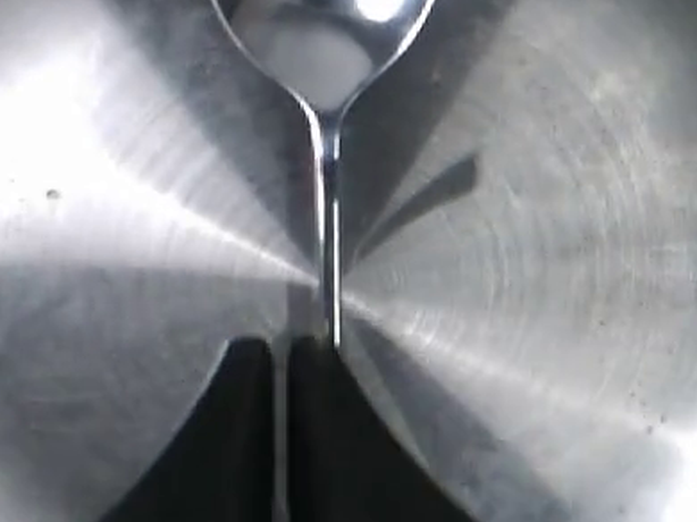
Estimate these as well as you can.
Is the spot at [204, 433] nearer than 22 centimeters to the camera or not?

Yes

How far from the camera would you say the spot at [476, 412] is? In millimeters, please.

188 millimeters

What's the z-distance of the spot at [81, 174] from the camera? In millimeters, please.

162 millimeters

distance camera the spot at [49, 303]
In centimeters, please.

17.3 centimeters

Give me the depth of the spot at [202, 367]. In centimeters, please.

18.3 centimeters

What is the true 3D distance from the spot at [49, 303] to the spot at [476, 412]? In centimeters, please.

9.0 centimeters

